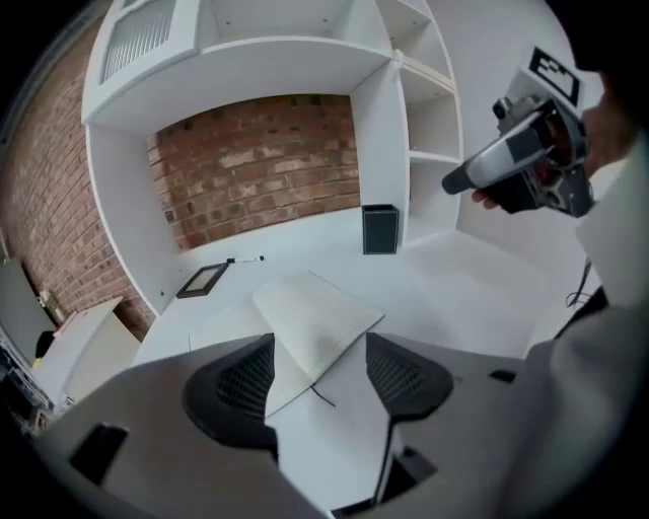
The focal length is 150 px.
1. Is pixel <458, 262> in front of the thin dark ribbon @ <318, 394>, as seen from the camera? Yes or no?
No
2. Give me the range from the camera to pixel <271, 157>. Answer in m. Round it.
Pixel <271, 157> sits about 0.47 m away.
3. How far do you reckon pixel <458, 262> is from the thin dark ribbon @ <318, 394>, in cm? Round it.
Looks like 42 cm.
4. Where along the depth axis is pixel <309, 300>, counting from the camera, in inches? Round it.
Its depth is about 11 in.
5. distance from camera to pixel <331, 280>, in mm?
About 336 mm from the camera.
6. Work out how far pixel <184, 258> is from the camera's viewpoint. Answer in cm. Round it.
Close to 43 cm.
